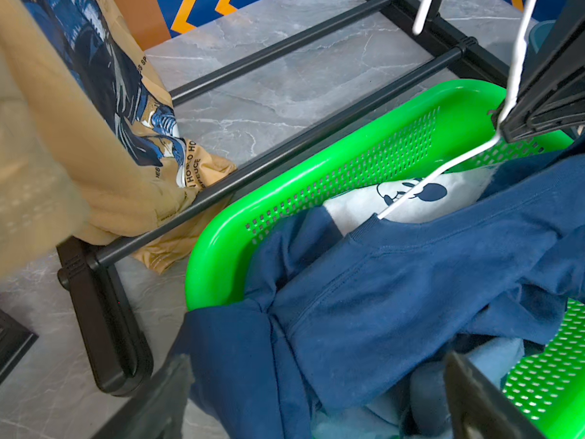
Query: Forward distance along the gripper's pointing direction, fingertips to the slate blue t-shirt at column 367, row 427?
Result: 8.2 centimeters
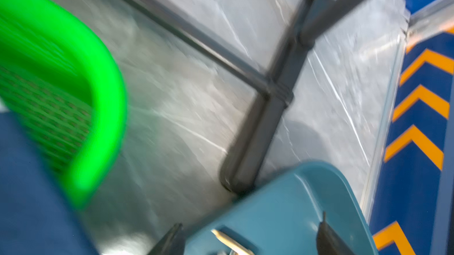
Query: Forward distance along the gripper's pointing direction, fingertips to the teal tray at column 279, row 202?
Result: 11.8 centimeters
